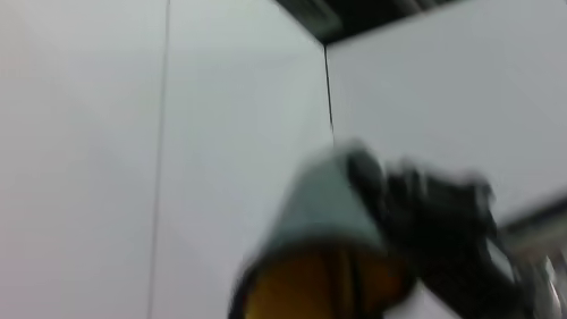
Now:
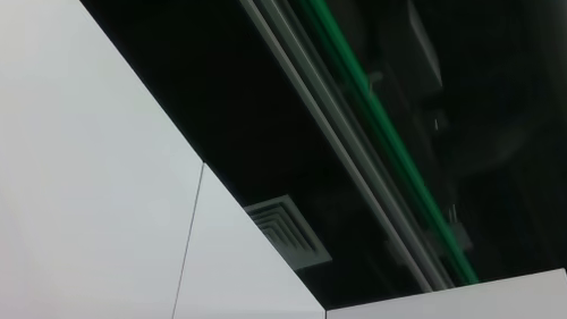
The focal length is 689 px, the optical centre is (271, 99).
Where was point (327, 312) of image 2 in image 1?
[326, 49]
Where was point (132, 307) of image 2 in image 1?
[121, 48]
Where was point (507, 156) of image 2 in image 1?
out of view
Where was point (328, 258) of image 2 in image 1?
[338, 21]
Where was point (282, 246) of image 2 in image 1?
[293, 16]
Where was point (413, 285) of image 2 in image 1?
hidden
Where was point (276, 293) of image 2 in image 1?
[271, 34]
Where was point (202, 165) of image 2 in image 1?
out of view
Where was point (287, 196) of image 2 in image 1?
out of view
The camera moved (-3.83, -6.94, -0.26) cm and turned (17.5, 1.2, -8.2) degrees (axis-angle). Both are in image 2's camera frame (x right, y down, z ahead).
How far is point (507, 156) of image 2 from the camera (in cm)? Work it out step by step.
Same point in image 1: out of view, so can't triangulate
Depth ≈ 294.4 cm
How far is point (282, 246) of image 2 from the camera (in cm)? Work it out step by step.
Same point in image 1: (293, 16)
Lens distortion: small
With the camera's turn undone = (293, 16) rotated by (-17.5, -1.2, 8.2) degrees = (275, 231)
Shift in y = 231 − 246 = -15 px
Pixels from centre = 231 − 99 = 132 px
Depth = (focal length × move down − pixels from centre × move ahead) / shift = (689 × (-6.94) − 132 × (-0.26)) / (-15) = (-4781.66 − (-34.32)) / (-15) = -4747.34 / (-15) = 316.5 cm
